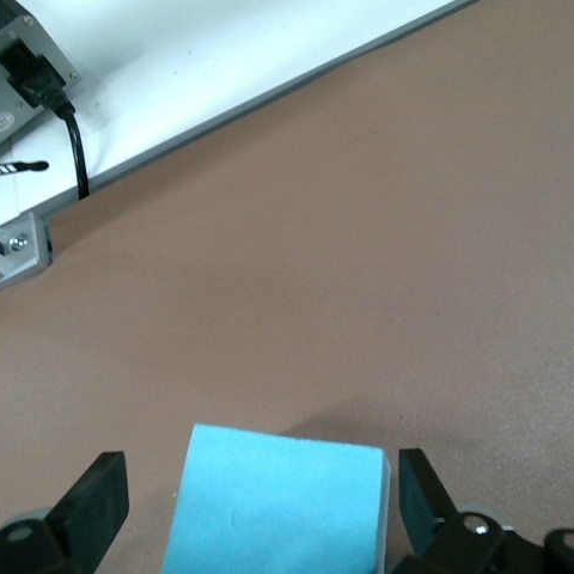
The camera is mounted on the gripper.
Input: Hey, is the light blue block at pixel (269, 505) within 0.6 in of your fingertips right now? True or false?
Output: false
